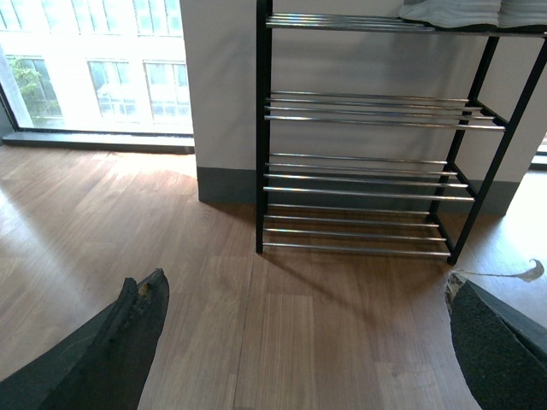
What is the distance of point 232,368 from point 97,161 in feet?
3.513

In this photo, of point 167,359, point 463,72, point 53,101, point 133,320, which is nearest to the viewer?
point 133,320

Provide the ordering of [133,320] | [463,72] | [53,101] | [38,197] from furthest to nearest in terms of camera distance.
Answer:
[53,101], [38,197], [463,72], [133,320]

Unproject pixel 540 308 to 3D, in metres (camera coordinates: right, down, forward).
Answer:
(0.567, 0.210, 0.718)

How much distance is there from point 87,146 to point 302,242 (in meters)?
1.068

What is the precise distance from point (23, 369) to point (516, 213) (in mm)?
1229

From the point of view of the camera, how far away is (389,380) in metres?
0.595

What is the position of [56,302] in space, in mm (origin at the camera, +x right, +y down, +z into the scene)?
(-460, 197, 718)

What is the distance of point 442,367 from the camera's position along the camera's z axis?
2.017 ft

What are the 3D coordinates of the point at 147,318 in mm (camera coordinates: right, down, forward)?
(-31, 27, 83)

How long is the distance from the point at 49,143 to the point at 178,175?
0.646m

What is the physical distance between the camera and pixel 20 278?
2.559 ft

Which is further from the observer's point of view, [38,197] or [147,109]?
[147,109]

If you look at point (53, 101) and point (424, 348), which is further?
point (53, 101)

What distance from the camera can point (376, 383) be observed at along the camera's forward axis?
23.31 inches

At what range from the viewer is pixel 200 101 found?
35.29 inches

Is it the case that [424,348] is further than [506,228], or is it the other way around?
[506,228]

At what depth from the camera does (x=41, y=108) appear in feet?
4.814

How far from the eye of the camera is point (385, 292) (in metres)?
0.759

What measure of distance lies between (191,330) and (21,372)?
2.152ft

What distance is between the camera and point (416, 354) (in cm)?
63.6

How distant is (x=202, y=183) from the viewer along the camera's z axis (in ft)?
3.420

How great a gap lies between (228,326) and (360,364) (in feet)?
0.855
